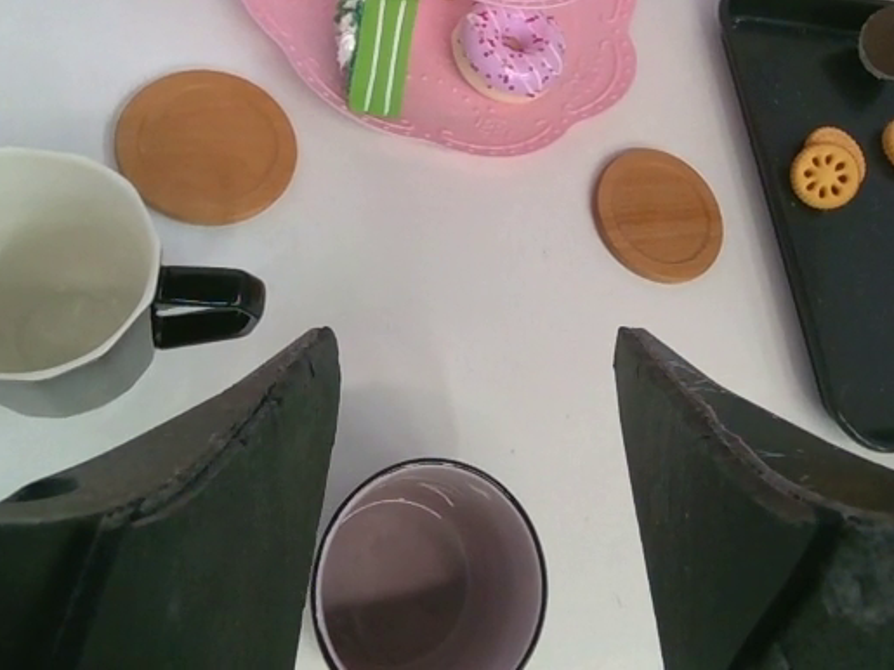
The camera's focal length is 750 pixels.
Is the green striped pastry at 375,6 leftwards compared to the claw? yes
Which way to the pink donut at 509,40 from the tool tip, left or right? right
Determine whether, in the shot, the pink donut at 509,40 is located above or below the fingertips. above
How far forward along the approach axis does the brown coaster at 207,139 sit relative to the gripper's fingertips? around 21.6 cm
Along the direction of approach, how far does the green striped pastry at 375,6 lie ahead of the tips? around 28.1 cm
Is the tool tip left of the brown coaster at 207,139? no
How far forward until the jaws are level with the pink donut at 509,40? around 31.0 cm
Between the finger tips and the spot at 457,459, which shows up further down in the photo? the spot at 457,459
